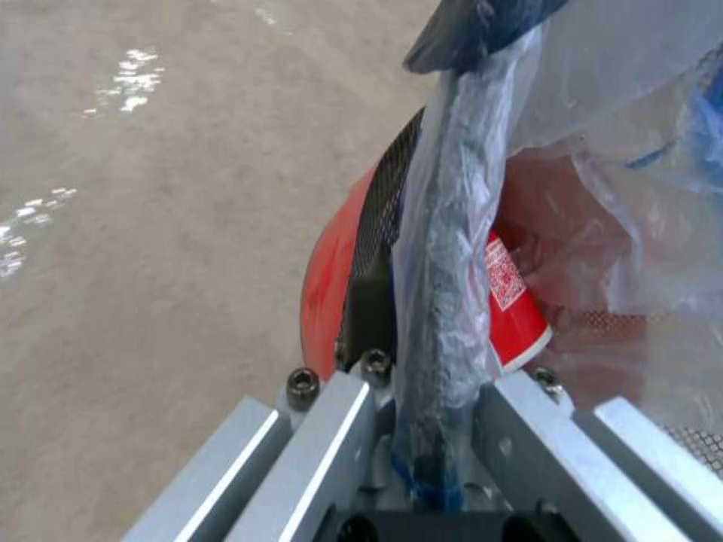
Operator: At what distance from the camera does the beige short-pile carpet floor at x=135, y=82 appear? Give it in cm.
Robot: It's about 43.4 centimetres away.
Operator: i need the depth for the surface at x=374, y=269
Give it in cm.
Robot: About 12.8 centimetres.
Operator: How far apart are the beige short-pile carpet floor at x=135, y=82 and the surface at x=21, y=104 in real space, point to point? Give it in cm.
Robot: Around 10.9 centimetres.
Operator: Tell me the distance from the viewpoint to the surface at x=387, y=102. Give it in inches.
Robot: I'd estimate 22.9 inches.
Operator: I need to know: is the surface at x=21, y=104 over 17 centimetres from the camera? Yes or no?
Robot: Yes
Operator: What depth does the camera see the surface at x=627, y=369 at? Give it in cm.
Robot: Roughly 19.4 centimetres.
